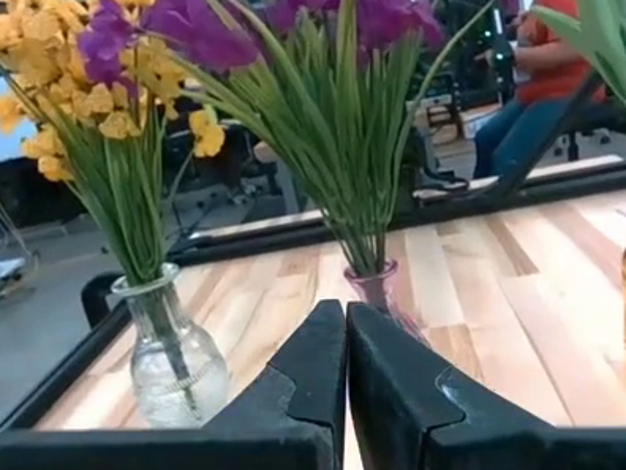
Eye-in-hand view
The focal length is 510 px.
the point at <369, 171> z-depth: 0.326 m.
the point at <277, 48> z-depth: 0.277 m.
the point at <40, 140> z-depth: 0.335 m.
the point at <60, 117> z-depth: 0.327 m.
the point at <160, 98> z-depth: 0.329 m.
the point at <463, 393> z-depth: 0.066 m.
